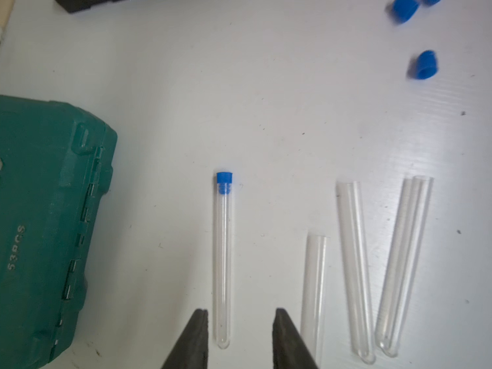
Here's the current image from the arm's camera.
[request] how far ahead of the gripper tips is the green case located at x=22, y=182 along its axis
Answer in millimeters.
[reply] Around 127 millimeters to go.
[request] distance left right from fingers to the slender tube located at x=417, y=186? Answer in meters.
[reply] From here, 0.162 meters right.
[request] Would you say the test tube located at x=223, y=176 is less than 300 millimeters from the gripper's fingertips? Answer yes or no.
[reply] Yes.
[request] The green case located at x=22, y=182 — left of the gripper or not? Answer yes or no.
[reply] Yes.
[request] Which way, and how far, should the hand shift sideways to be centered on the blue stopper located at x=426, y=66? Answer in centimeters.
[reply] 17.0 centimeters right, roughly.
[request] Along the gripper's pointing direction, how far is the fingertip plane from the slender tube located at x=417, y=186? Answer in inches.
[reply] 4.8 inches more.
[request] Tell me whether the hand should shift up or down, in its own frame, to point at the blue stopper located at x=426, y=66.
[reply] Move up.
